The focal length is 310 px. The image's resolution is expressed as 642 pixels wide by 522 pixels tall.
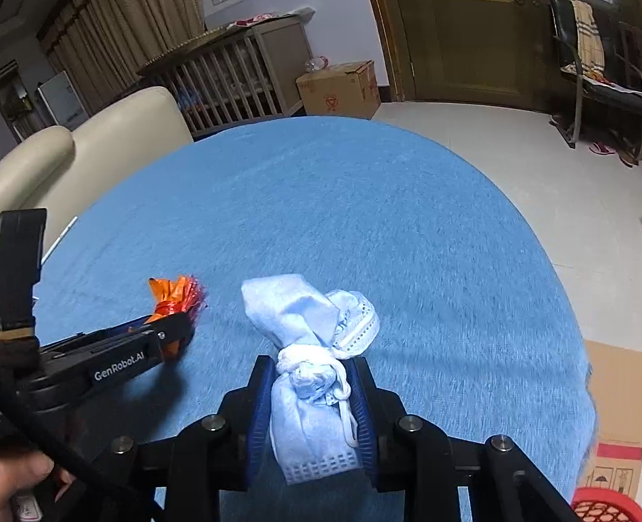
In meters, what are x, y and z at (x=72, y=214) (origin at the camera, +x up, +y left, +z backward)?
(0.126, 0.594, -0.563)

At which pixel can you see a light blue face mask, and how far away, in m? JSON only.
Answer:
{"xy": [311, 381], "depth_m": 0.101}

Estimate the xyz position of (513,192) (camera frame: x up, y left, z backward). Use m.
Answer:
(0.321, -0.864, -1.171)

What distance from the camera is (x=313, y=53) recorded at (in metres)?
2.067

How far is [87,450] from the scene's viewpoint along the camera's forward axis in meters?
0.165

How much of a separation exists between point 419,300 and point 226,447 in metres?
0.165

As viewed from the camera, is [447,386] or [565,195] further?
[565,195]

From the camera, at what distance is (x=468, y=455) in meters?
0.063

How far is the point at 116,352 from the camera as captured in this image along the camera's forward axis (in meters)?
0.124

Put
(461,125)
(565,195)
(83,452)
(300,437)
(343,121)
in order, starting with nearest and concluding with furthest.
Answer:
(300,437), (83,452), (343,121), (565,195), (461,125)

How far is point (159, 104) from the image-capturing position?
0.744 meters

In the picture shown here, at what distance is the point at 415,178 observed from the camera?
304 millimetres

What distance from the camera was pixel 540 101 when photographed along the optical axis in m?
1.681

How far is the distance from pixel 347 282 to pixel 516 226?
15.6 cm

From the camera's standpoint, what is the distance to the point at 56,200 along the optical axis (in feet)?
1.713

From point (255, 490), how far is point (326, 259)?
0.178m

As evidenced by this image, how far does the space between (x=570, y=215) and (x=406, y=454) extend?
4.657 ft

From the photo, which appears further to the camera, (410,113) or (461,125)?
(410,113)
